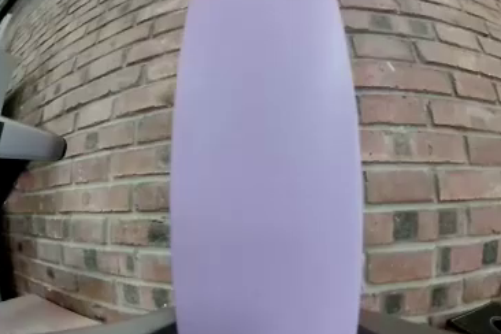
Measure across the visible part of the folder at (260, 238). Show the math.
Real size ≈ 6.0 cm
Endpoints: (171, 238), (363, 238)
Size in pixels = 363 - 171 = 192 px
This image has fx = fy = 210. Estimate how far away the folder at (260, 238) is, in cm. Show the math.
Depth = focal length · real size / size in pixels = 210 · 6.0 / 192 = 6.6 cm
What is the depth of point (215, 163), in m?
0.06
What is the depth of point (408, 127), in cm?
26.8
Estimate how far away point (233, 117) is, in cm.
6.0
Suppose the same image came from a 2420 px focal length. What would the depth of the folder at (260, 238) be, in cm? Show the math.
Depth = focal length · real size / size in pixels = 2420 · 6.0 / 192 = 75.6 cm
